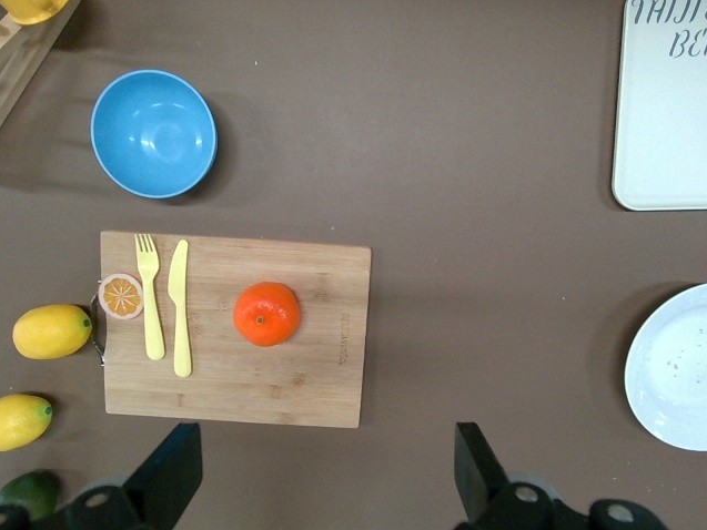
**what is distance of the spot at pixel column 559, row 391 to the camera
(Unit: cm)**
57 cm

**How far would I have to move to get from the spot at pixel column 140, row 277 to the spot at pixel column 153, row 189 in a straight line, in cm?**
12 cm

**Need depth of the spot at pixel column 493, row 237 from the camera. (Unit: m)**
0.54 m

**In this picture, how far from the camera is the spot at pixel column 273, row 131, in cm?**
52 cm

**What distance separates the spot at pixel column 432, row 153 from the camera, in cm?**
53 cm

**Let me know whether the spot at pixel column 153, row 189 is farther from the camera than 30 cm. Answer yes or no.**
Yes

